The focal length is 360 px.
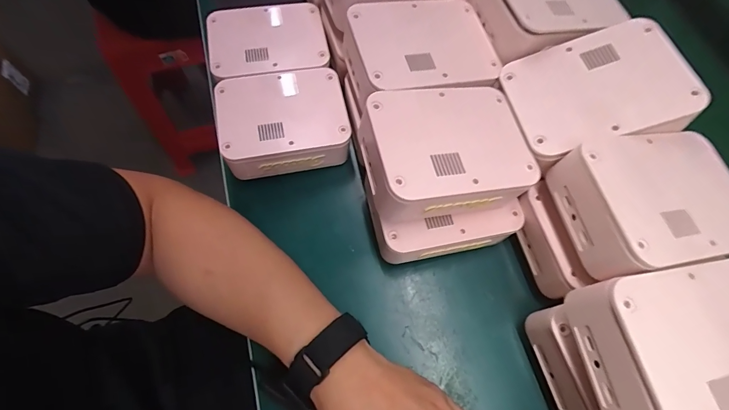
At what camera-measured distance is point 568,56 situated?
11.98 inches

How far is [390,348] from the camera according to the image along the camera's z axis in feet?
1.08

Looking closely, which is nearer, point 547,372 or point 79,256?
point 79,256

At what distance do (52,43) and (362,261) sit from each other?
49.14 inches

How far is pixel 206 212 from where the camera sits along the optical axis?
318 mm

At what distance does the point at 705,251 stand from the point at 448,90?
0.21m

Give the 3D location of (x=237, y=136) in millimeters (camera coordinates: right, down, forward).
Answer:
(-123, -66, 348)

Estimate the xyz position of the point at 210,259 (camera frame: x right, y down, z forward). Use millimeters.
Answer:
(-126, 45, 295)

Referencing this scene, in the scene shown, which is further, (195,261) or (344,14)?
(344,14)

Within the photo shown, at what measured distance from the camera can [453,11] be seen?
34.4 cm

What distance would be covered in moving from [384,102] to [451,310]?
0.654 ft

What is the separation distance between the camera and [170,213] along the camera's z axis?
0.986ft

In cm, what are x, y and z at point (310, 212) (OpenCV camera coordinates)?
(-5.9, 0.8, 39.2)

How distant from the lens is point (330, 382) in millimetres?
255

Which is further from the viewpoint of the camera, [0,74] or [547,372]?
[0,74]

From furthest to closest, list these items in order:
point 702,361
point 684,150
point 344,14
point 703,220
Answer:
1. point 344,14
2. point 684,150
3. point 703,220
4. point 702,361

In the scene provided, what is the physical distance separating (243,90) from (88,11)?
2.459ft

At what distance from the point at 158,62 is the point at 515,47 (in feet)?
2.79

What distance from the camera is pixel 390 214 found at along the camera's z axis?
0.28 m

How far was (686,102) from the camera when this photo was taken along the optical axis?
26.6 cm

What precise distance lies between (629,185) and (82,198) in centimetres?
39.4

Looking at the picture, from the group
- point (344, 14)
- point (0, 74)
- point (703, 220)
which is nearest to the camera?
point (703, 220)

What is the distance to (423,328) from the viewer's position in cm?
33.0
